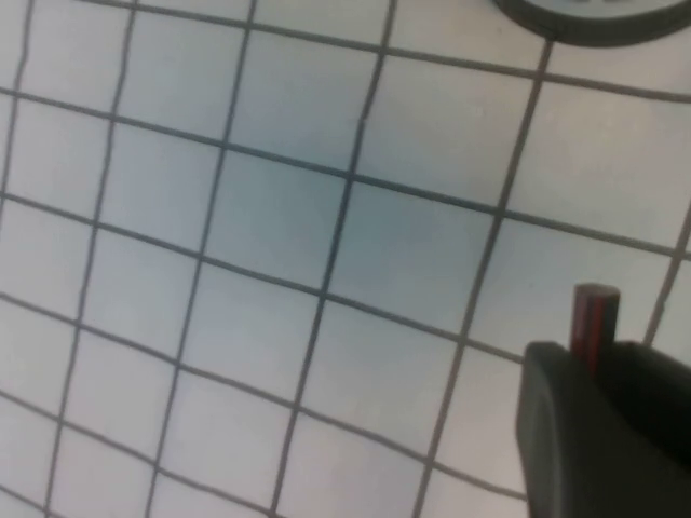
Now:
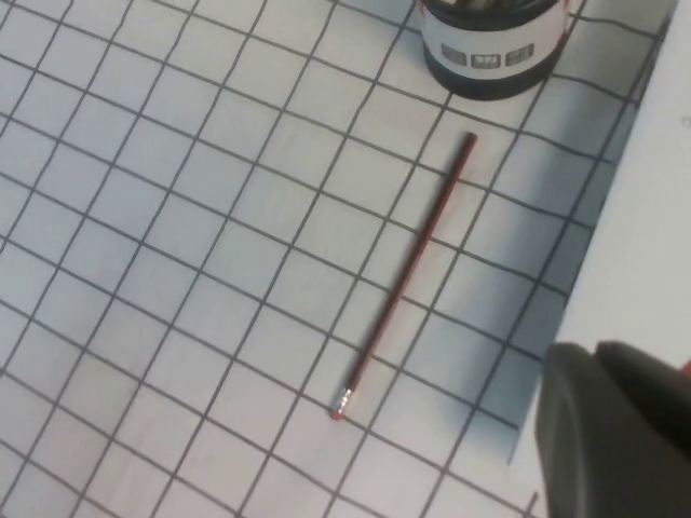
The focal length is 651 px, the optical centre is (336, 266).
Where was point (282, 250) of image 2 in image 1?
[285, 415]
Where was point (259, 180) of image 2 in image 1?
[218, 290]
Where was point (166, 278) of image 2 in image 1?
[118, 474]
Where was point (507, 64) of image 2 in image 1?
out of view
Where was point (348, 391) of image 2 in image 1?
out of view
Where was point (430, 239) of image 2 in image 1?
hidden
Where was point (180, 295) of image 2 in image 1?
[145, 501]
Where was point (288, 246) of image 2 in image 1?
[295, 406]
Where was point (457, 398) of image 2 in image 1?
out of view
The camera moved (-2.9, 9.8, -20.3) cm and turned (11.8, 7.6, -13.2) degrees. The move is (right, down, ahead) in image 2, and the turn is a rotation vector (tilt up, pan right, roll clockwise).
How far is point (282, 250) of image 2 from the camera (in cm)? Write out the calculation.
In image 1: (285, 415)
Lens distortion: small
Corrected for the turn = (285, 415) rotated by (-11.8, -7.6, 13.2) degrees = (138, 542)
Parallax in y = 542 − 250 = 292 px
Pixels from centre = 542 − 266 = 276 px
Depth = (focal length × move down − pixels from centre × move ahead) / parallax = (651 × 9.8 − 276 × (-20.3)) / 292 = (6379.8 − (-5602.8)) / 292 = 11982.6 / 292 = 41.0 cm
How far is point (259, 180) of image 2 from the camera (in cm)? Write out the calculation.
In image 1: (218, 290)
Lens distortion: small
Corrected for the turn = (218, 290) rotated by (-11.8, -7.6, 13.2) degrees = (104, 389)
Parallax in y = 389 − 180 = 209 px
Pixels from centre = 389 − 266 = 123 px
Depth = (focal length × move down − pixels from centre × move ahead) / parallax = (651 × 9.8 − 123 × (-20.3)) / 209 = (6379.8 − (-2496.9)) / 209 = 8876.7 / 209 = 42.5 cm
